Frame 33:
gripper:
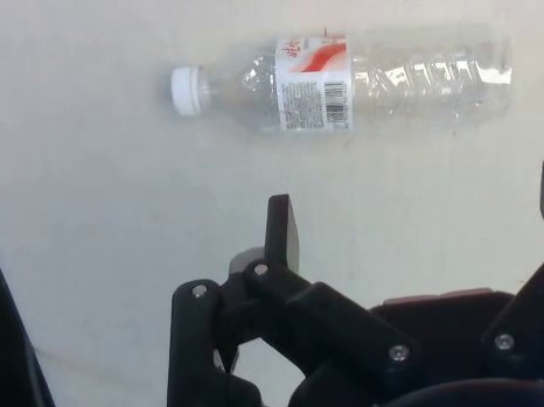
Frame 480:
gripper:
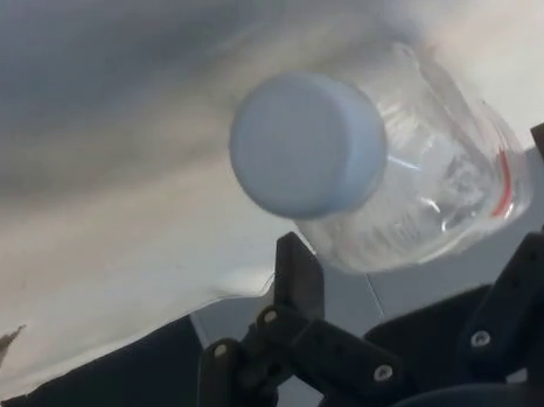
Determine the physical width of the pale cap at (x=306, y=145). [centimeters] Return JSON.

{"answer_cm": 3.5}

